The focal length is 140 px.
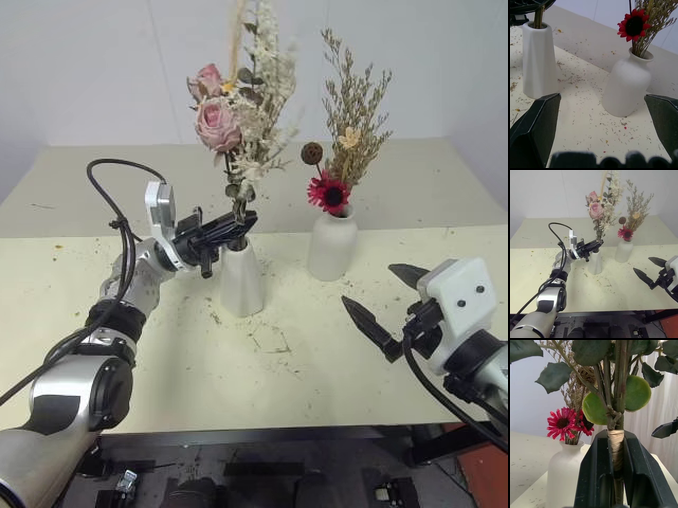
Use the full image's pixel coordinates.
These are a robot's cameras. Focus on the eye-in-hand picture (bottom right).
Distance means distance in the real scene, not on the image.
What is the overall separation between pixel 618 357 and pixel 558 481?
8.40 inches

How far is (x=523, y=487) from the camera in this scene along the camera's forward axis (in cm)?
32.8

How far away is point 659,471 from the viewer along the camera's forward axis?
6.2cm

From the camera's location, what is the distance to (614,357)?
0.272 feet

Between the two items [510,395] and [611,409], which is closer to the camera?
[611,409]

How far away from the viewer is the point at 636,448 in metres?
0.071

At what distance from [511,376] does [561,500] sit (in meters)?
0.760

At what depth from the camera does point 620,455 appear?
0.078 metres

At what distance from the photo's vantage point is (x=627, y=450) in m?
0.070

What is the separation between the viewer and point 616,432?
83 millimetres

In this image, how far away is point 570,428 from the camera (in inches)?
8.16

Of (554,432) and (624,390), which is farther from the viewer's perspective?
(554,432)

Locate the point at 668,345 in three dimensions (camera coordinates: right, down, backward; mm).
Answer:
(46, -48, -82)

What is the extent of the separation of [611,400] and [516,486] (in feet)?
1.151

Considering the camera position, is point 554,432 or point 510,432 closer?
point 554,432

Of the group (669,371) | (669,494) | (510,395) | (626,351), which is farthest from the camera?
(510,395)

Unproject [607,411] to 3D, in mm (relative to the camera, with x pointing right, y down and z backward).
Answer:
(8, -8, -86)

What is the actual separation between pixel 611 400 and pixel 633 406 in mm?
17

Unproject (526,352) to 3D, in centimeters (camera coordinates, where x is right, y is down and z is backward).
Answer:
(-4.4, -4.7, -9.2)

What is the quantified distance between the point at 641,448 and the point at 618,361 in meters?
0.052

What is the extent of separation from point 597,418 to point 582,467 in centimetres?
4.2

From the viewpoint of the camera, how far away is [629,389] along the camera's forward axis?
93 millimetres

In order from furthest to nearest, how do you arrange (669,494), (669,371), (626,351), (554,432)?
(554,432), (669,371), (626,351), (669,494)
